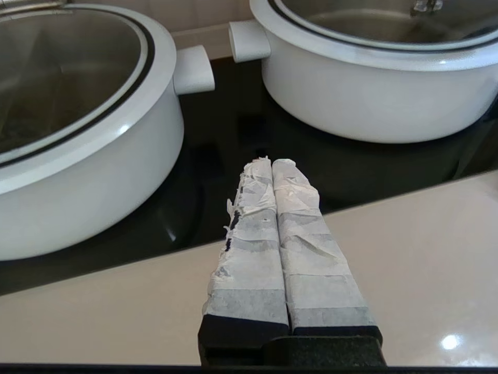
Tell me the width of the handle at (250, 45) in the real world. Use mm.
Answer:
43mm
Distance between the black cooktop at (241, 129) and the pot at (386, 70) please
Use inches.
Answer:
7.3in
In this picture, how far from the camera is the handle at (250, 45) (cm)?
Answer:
39.1cm
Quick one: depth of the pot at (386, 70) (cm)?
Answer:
33.1cm
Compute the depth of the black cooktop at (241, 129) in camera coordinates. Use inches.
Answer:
17.3in
